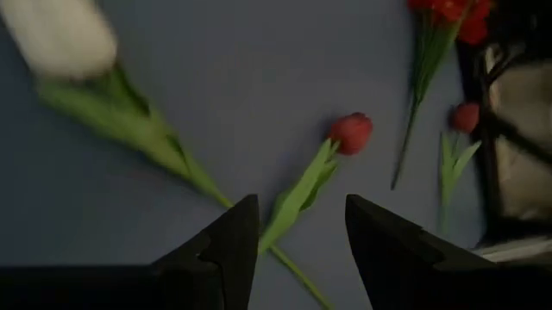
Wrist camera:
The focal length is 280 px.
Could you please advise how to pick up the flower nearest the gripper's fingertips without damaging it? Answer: Gently, by the stem
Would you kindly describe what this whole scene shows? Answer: Several tulip-like flowers with green stems and leaves lie on a plain bluish-grey surface, in white and red. Two dark gripper fingers reach in from the bottom, and part of a dark-edged object with a pale interior is visible at the right. The picture is dim and a little blurry.
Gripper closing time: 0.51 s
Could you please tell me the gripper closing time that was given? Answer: The gripper closing time is 0.51 s.
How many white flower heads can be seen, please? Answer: One
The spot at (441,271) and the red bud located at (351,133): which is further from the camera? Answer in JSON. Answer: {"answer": "red bud located at (351,133)"}
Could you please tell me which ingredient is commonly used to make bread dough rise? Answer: Yeast
